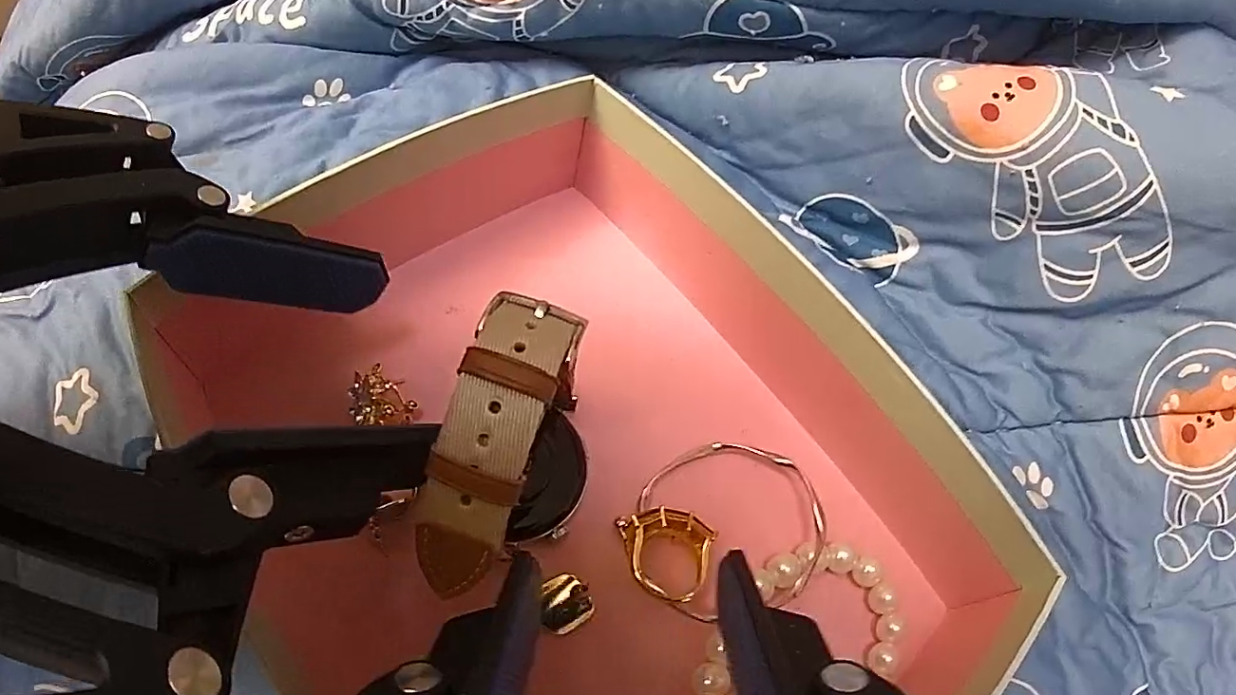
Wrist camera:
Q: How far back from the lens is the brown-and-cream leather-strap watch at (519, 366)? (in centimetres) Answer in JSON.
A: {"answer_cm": 10.1}
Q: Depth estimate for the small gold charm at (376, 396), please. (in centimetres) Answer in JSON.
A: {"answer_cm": 14.8}
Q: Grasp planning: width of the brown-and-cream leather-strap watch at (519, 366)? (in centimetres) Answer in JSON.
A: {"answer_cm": 1.7}
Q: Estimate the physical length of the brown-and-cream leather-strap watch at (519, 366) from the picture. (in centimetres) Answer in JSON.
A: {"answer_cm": 5.8}
